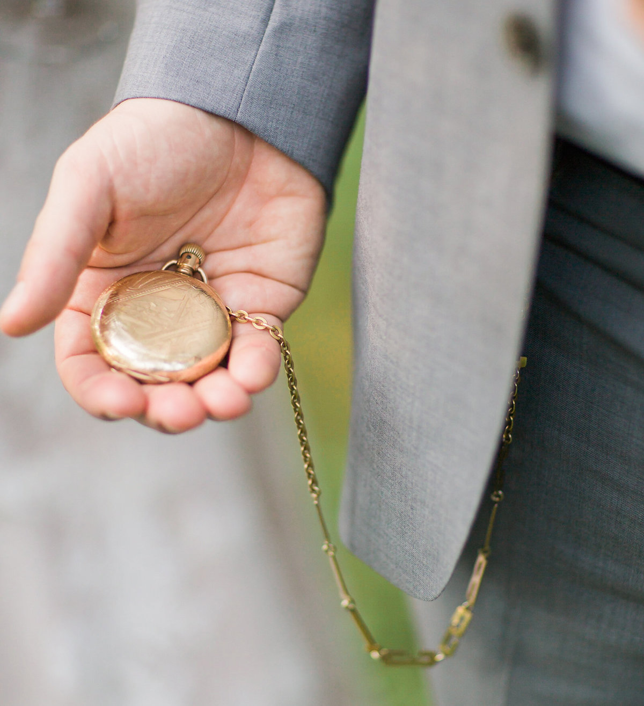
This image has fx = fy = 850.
How long is the jacket button near [523, 42] from one end to the other? It's about 18mm long.
